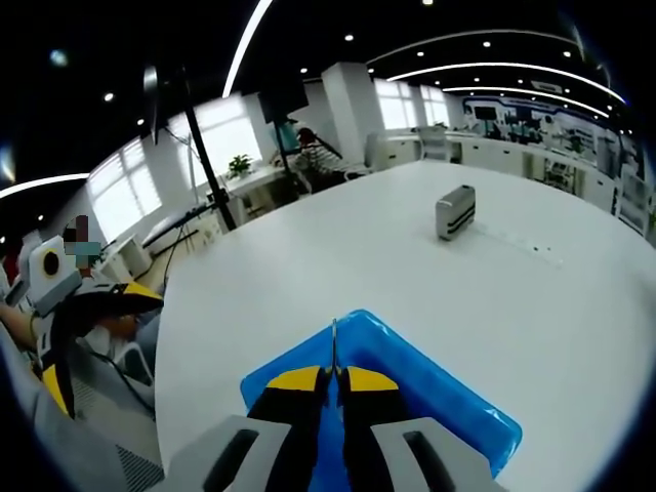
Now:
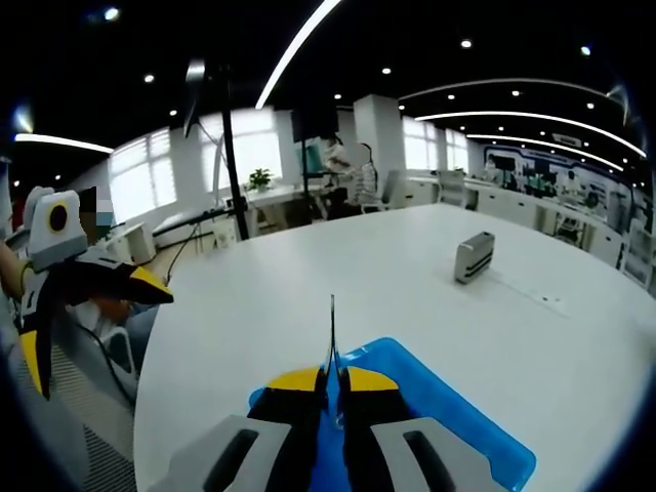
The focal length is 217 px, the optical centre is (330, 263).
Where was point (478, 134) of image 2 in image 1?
[454, 87]
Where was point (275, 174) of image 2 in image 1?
[254, 158]
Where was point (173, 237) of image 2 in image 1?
[164, 242]
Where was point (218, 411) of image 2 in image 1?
[226, 401]
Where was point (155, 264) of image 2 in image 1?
[153, 272]
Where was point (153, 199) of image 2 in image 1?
[138, 209]
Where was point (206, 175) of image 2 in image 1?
[186, 173]
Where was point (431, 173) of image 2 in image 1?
[410, 131]
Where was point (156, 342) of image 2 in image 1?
[163, 347]
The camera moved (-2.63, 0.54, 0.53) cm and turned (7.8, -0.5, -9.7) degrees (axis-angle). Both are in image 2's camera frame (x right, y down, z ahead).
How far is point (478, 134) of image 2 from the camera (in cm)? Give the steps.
Match in image 1: (454, 87)
Lens distortion: too large to triangulate
Depth ≈ 448.9 cm
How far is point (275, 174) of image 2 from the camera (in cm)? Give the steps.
Match in image 1: (254, 158)
Lens distortion: too large to triangulate
Depth ≈ 395.1 cm
